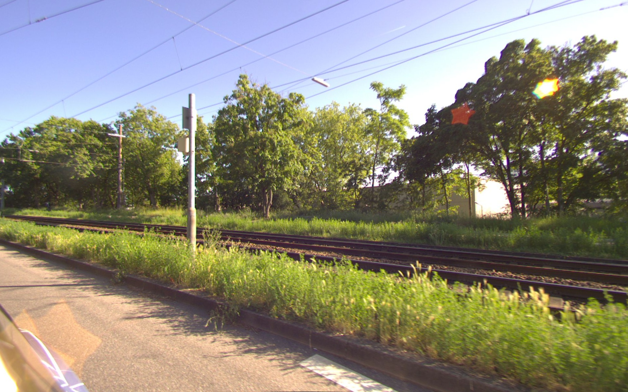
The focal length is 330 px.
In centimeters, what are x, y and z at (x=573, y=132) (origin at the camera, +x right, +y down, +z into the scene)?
(1415, -326, 1747)

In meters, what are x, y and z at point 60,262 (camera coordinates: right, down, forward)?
(-6.42, 1.71, 8.42)

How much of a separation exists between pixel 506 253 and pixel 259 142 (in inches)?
691

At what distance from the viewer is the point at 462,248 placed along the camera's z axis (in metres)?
10.1

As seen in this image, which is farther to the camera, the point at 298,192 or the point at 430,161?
the point at 298,192

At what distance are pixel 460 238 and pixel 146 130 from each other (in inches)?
1844

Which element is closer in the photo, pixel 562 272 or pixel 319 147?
pixel 562 272

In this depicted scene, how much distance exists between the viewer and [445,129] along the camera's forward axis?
22663mm

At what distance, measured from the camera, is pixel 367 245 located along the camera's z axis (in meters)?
11.5

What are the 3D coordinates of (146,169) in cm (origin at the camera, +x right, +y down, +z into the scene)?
(-2186, -332, 4390)

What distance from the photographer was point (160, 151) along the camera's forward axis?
47.1 meters

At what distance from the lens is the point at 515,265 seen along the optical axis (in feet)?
26.5

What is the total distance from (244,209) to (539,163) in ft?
99.2

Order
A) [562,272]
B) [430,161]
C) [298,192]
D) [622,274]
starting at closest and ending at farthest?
[622,274] < [562,272] < [430,161] < [298,192]

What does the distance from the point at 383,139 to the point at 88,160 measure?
1677 inches

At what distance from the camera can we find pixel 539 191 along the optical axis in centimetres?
2071

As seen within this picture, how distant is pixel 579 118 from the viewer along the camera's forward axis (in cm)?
1831

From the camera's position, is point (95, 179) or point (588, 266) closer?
point (588, 266)

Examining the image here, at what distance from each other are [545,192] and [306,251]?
56.3 ft

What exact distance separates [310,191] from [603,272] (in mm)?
31448

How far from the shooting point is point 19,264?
924cm

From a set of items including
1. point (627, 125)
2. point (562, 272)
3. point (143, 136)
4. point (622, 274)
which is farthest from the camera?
point (143, 136)

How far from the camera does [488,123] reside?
2051 centimetres
